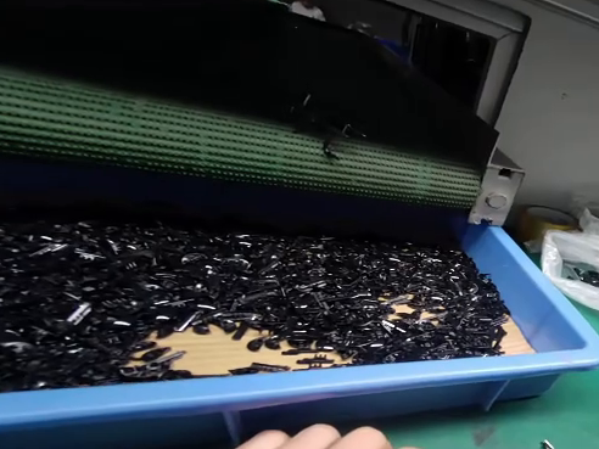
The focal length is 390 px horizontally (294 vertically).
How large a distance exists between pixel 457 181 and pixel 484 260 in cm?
11.1

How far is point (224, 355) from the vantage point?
288mm

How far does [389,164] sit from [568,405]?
0.987ft

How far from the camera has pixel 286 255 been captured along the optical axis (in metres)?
0.415

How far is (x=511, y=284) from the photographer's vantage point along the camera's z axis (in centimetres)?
32.3

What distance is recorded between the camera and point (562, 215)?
1.694 ft

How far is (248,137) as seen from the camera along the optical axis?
37.0 cm

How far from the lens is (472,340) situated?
0.905 feet

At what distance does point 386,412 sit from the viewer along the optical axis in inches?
9.14

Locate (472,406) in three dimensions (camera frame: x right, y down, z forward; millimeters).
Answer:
(96, 159, 229)

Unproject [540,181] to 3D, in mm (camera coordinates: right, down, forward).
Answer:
(307, -98, 506)

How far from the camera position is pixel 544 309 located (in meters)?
0.259

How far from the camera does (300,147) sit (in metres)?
0.365

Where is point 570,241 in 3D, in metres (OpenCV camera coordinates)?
(0.283, 0.012, 0.387)
